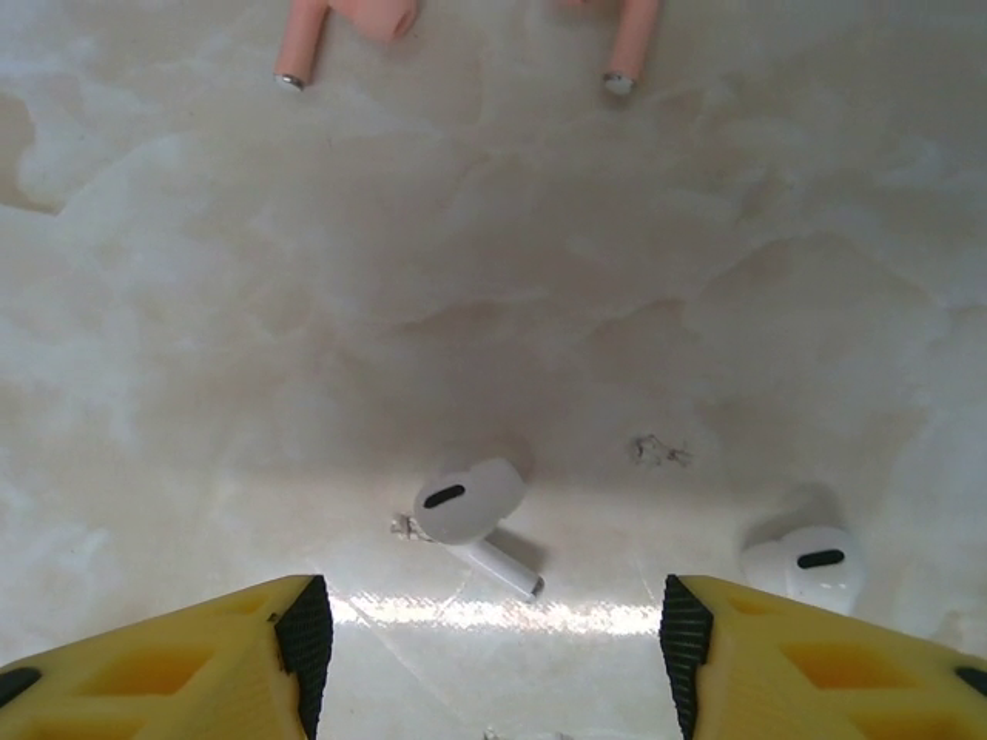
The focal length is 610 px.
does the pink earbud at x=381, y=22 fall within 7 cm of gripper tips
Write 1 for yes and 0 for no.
0
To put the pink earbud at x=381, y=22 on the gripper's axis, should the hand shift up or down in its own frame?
up
